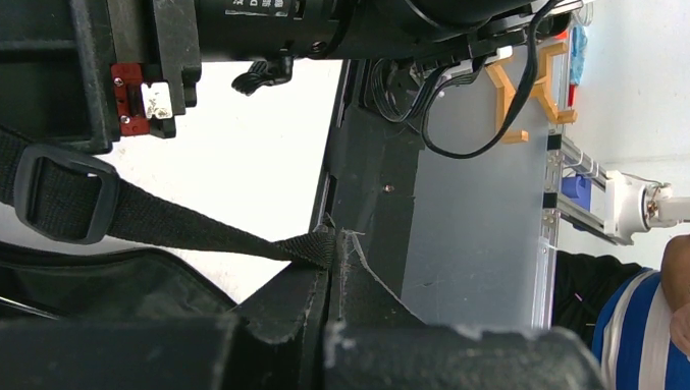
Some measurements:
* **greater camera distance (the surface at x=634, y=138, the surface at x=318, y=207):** surface at x=634, y=138
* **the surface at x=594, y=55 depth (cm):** 238
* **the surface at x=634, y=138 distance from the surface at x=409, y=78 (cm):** 210
